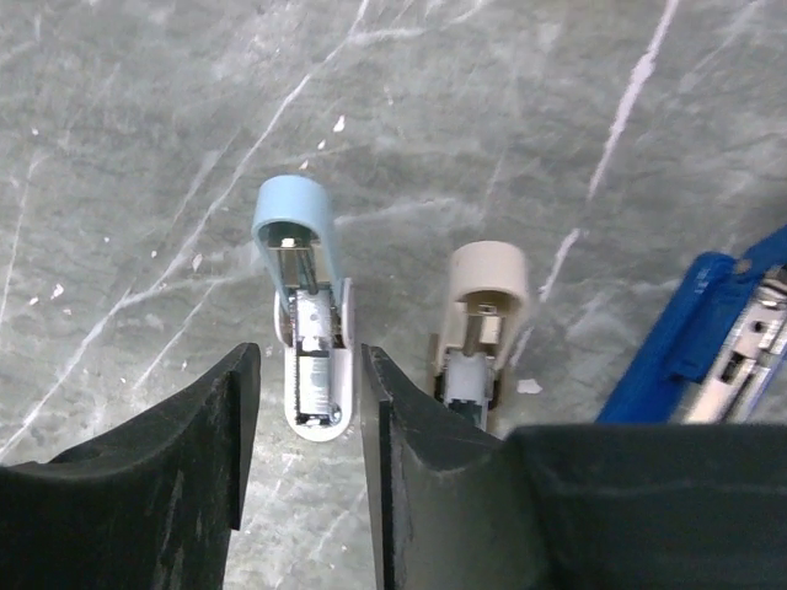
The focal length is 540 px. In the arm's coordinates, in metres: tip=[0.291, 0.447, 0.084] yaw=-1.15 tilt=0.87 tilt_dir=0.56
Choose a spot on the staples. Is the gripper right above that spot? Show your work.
Staples: pixel (317, 384)
Spot straight below the gripper: (338, 340)
Error right in the image ≈ -0.009 m
Error up in the image ≈ -0.017 m
Image right, in the arm's axes = (cos(yaw), sin(yaw)) = (cos(-1.15), sin(-1.15)) = (0.408, -0.913)
Image up, in the arm's axes = (-sin(yaw), cos(yaw)) = (0.913, 0.408)
Move = error right × image right + error up × image up = -0.009 × (0.408, -0.913) + (-0.017) × (0.913, 0.408) = (-0.019, 0.001) m
New position = tip + move = (0.291, 0.447) + (-0.019, 0.001) = (0.272, 0.448) m
Distance to move = √((-0.019)² + 0.001²) = 0.019 m
Lined up (within 0.02 m)? 0.019 < 0.02, so yes
